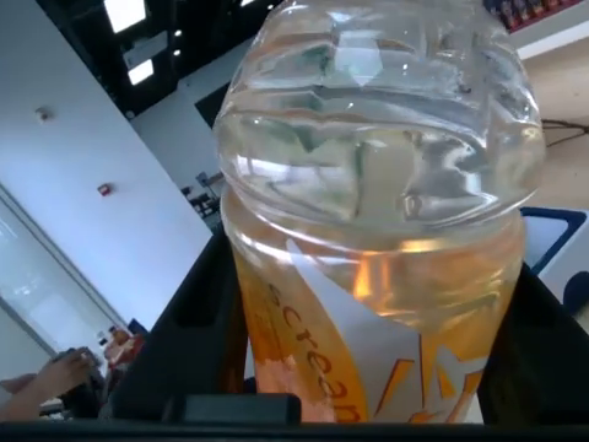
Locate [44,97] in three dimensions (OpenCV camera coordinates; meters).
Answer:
(-1.442, -0.716, 2.422)

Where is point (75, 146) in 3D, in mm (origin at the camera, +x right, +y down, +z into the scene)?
(-1304, -445, 2491)

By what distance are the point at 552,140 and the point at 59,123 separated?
2604 mm

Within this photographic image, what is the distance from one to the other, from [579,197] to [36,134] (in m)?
2.748

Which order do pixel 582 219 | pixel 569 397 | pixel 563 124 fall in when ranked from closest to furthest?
1. pixel 569 397
2. pixel 582 219
3. pixel 563 124

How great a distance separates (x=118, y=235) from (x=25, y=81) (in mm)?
1008

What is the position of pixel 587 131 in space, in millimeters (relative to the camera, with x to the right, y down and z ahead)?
(451, -137, 586)

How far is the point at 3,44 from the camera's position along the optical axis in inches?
92.44

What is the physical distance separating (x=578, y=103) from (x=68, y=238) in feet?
8.847

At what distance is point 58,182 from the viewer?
2.503 meters

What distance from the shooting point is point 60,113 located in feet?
8.043

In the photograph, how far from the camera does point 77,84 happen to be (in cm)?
244.7

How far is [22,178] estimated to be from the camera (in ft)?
8.085

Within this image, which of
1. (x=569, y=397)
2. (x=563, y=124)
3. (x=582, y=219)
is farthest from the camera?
(x=563, y=124)

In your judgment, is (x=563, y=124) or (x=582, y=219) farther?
(x=563, y=124)

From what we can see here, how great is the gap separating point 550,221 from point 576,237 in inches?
1.44

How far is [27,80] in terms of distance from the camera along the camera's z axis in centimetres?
239.5

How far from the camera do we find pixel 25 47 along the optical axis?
237.2cm

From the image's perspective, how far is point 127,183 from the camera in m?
2.579

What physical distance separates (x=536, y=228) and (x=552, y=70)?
428 millimetres

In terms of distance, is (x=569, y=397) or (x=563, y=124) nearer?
(x=569, y=397)

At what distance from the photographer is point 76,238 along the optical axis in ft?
8.438
